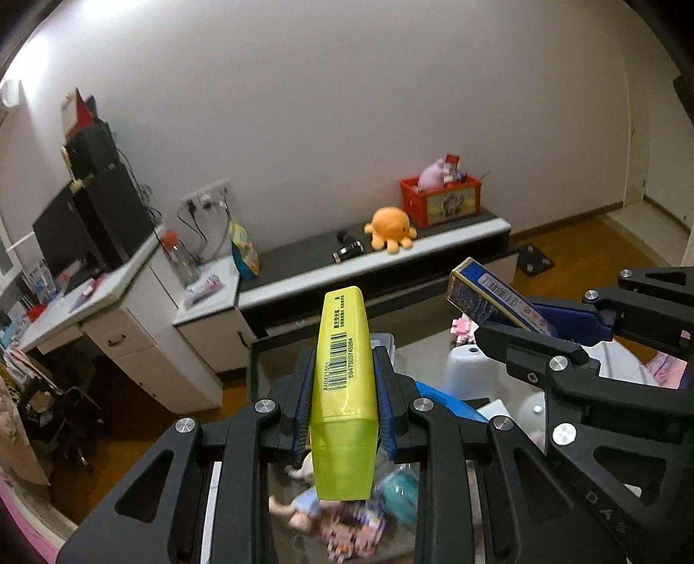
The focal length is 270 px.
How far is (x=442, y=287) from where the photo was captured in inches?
11.19

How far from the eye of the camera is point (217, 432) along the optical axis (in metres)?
0.066

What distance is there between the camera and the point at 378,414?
0.084 meters

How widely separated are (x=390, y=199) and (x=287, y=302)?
2.227ft

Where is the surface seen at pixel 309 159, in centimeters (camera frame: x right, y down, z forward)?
(-13.0, -52.9, 103.3)

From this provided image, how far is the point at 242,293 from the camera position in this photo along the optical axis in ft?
3.290

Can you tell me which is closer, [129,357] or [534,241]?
[129,357]

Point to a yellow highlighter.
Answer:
[344, 391]

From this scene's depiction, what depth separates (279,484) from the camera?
168 millimetres

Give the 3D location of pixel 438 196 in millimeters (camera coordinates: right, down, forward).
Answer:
(404, -366, 1005)

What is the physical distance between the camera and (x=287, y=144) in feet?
3.209

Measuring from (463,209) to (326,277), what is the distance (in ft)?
2.214

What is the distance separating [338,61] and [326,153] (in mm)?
421

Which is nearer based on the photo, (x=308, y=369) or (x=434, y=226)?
(x=308, y=369)

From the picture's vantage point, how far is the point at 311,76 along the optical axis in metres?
0.820

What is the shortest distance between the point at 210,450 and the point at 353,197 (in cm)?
119.9

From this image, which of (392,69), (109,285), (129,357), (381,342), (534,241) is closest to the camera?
(381,342)

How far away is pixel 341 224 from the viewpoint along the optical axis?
1236 millimetres
